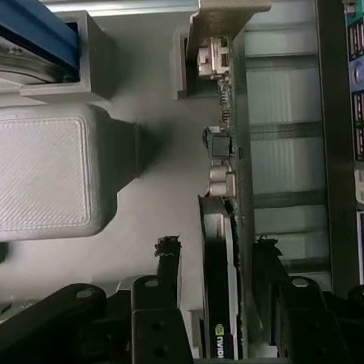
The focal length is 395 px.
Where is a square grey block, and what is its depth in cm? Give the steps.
Position in the image: (42, 172)
Endpoints: (50, 104), (58, 238)
Size in the image = sqrt((58 - 50)**2 + (238 - 104)**2) = 134 px
Actual size ~ 2.8 cm
Depth = focal length * actual size / size in the image = 395 * 2.8 / 134 = 8.3 cm
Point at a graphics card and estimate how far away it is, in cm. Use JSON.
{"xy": [219, 302], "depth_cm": 14.9}
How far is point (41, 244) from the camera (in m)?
0.221
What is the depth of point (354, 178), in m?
0.214
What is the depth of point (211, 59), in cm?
15.2
